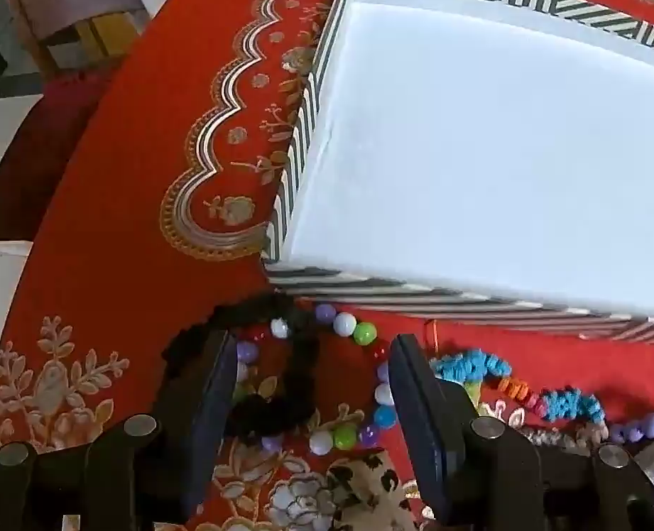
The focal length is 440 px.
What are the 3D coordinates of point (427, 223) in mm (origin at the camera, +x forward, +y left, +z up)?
(198, -46, 19)

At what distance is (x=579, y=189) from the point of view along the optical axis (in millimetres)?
203

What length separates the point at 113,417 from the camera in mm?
167

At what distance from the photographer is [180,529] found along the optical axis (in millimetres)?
148

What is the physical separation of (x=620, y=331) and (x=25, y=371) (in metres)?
0.274

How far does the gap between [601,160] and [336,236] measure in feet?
0.525

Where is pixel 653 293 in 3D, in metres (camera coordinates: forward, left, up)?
(0.177, -0.166, -0.017)

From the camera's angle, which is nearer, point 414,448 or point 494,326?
point 414,448

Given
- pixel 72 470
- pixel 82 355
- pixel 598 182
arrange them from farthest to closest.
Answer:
pixel 598 182
pixel 82 355
pixel 72 470

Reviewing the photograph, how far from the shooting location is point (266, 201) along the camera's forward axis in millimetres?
209

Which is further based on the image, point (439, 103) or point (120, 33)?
point (120, 33)

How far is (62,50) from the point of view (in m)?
1.379

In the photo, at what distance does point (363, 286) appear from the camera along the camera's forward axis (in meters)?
0.155

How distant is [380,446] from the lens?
0.160m

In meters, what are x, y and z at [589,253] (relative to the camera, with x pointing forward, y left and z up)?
(0.188, -0.129, 0.004)

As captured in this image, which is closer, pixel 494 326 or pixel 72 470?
pixel 72 470

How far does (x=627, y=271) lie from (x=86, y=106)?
84.5cm

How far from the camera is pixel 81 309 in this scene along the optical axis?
189 millimetres

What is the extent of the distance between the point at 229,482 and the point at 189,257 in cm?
10.3

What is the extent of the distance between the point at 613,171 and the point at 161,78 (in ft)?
0.931

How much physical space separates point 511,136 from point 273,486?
207 mm

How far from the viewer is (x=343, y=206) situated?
202 millimetres

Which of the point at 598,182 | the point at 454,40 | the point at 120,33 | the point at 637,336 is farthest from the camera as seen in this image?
the point at 120,33
